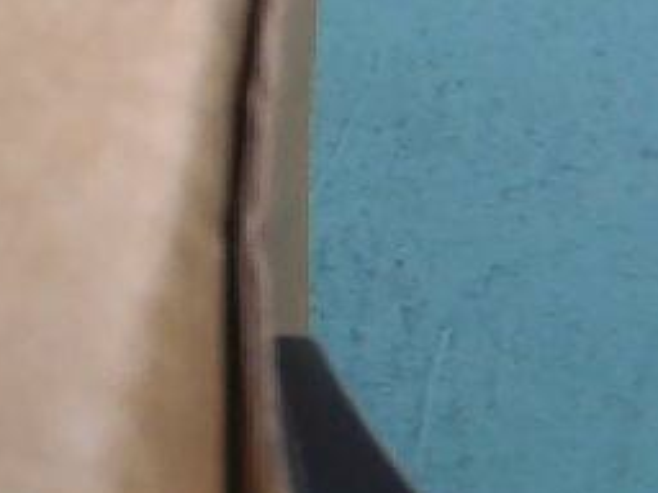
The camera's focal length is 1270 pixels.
Tell me the distance from the viewpoint to pixel (574,386).
[a] 609 mm
[b] 420 mm
[c] 289 mm
[d] 884 mm
c
From this vantage point, how far off is pixel (461,363)?
[a] 622 mm
[b] 290 mm
[c] 424 mm
[d] 198 mm
b
i need the depth for pixel (363,401)
[a] 202 mm
[b] 101 mm
[c] 142 mm
[d] 285 mm
d
Estimate depth: pixel (625,34).
[a] 325 mm
[b] 1553 mm
[c] 711 mm
[d] 149 mm
a
how far away is pixel (363,401) from pixel (461,363)
(Unit: mm)
24 mm
